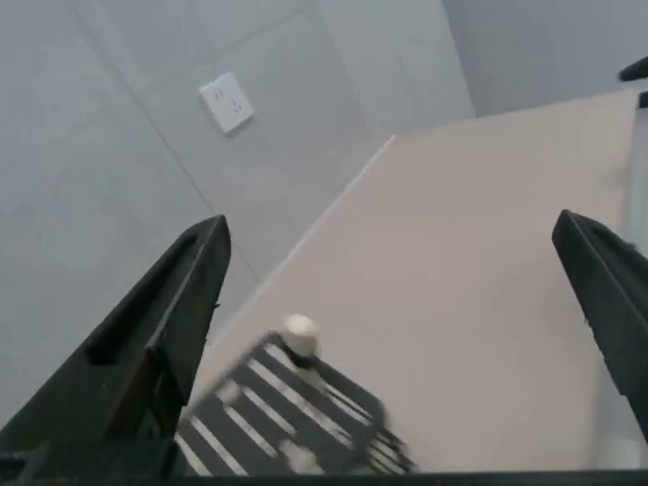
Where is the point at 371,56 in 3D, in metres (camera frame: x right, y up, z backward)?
(0.129, 0.498, -1.163)

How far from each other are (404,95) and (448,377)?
0.986m

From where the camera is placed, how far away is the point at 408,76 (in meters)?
1.302

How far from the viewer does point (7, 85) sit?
568mm

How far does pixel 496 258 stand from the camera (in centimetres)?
65.0

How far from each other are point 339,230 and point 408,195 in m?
0.171

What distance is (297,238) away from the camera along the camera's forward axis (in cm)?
91.7

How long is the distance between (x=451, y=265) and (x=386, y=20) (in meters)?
0.851

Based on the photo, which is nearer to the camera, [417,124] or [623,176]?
[623,176]

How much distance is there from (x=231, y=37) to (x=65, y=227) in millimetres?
452

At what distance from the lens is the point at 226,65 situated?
2.655 feet

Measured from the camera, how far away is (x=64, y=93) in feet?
2.011

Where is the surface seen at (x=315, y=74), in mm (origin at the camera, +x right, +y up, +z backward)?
(-18, 376, -988)

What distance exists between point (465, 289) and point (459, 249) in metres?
0.114

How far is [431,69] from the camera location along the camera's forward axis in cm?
141.8

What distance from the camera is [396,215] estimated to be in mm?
916

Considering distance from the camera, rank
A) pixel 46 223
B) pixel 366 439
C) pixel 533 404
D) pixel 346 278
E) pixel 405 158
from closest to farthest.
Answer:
pixel 366 439 → pixel 533 404 → pixel 46 223 → pixel 346 278 → pixel 405 158

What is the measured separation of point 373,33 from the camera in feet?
3.850

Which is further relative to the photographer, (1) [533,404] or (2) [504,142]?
(2) [504,142]

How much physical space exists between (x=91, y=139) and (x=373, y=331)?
477 mm

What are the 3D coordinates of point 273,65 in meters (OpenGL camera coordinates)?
(-0.100, 0.357, -0.896)

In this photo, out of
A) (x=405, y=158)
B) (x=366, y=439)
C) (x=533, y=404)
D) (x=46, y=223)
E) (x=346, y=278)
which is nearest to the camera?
(x=366, y=439)
